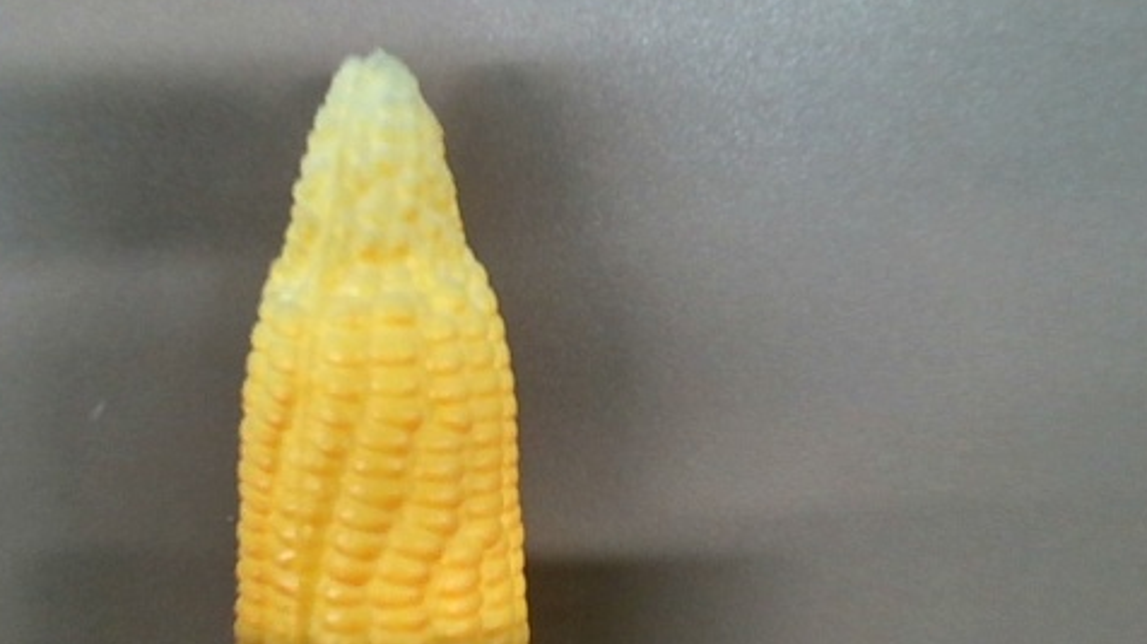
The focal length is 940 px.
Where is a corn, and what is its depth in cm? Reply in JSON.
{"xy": [381, 625], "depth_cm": 12.9}
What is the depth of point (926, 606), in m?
0.171
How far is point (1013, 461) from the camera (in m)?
0.163
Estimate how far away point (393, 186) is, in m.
0.127
